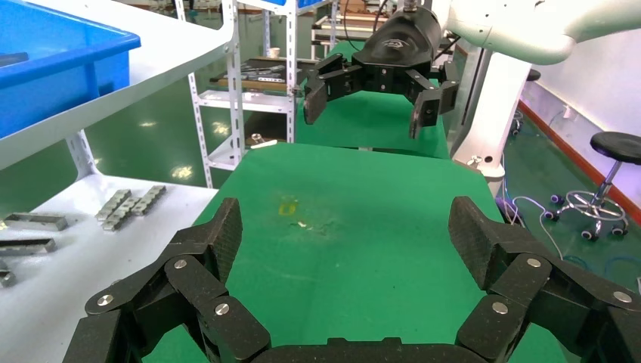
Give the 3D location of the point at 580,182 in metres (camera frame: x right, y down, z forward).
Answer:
(1.978, -0.022, 2.485)

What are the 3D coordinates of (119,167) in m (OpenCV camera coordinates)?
(-1.416, -0.126, 2.294)

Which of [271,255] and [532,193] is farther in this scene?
[532,193]

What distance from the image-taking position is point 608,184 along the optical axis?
195.6cm

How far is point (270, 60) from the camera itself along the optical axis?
5.826 feet

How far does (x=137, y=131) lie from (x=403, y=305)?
2.888 meters

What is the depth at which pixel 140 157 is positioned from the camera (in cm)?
241.8

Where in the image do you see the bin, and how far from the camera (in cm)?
(61, 69), 31.1 cm

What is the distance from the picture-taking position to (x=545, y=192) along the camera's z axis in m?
2.343

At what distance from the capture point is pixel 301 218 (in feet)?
2.054

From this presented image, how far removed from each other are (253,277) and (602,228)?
2.443 metres

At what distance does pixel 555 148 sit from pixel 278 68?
269.9 centimetres

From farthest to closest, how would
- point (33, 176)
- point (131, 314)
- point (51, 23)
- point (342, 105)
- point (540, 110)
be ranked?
point (540, 110), point (33, 176), point (342, 105), point (51, 23), point (131, 314)

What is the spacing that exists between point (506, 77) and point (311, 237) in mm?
1518

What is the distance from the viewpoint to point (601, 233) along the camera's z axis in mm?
2018

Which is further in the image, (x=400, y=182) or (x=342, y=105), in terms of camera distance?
(x=342, y=105)

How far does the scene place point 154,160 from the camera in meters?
2.387

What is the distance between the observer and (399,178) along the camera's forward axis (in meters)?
0.770
